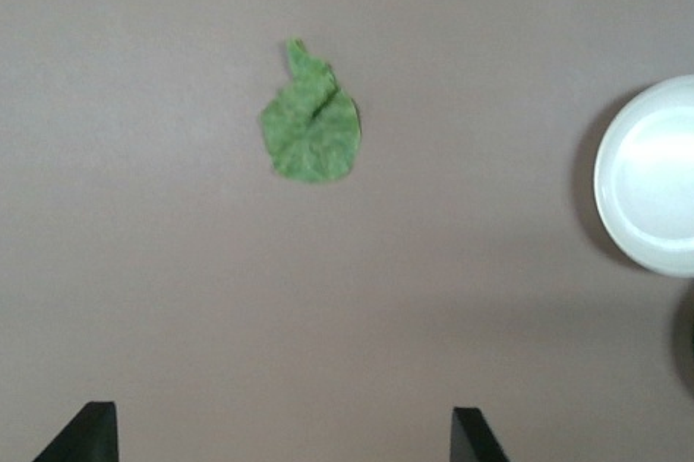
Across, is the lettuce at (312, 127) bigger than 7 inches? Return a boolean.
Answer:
False
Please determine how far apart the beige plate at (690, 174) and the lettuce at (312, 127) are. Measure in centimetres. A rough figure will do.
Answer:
39 centimetres.
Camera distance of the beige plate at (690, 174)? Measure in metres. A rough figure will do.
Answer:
0.58 metres.
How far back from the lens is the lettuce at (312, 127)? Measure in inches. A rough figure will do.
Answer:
23 inches.
